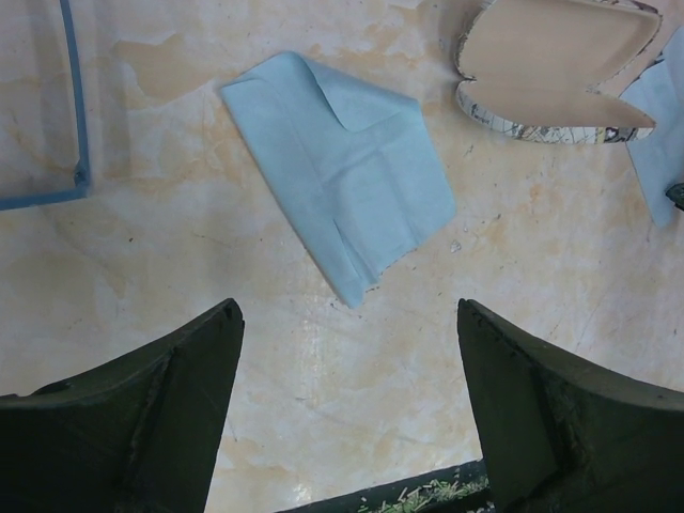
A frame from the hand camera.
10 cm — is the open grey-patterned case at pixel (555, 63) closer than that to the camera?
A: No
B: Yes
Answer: A: No
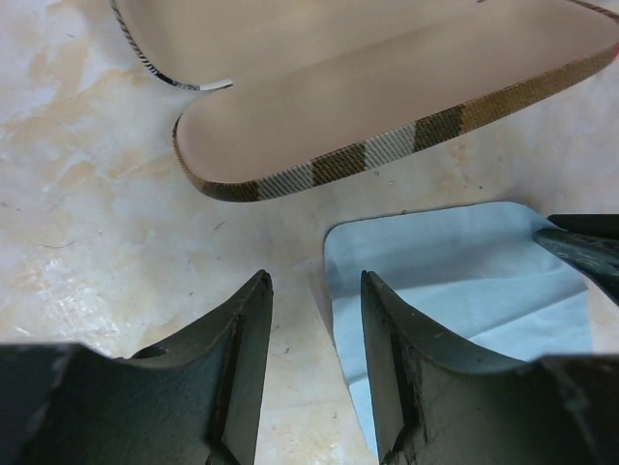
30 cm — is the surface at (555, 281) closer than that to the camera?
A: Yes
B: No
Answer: A: Yes
